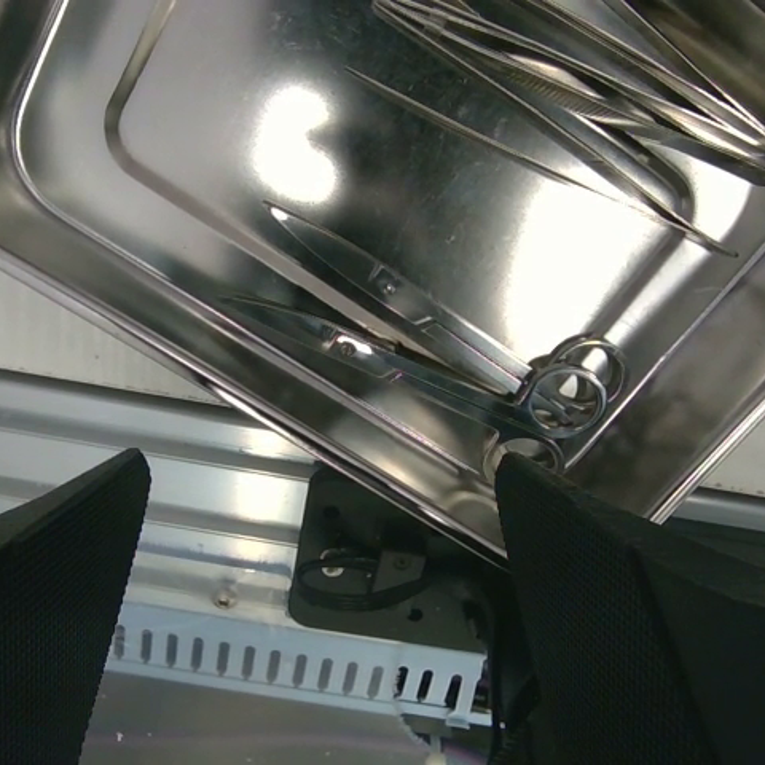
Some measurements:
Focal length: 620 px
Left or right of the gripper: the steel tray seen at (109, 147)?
Left
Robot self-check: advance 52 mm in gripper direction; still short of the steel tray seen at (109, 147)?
Yep
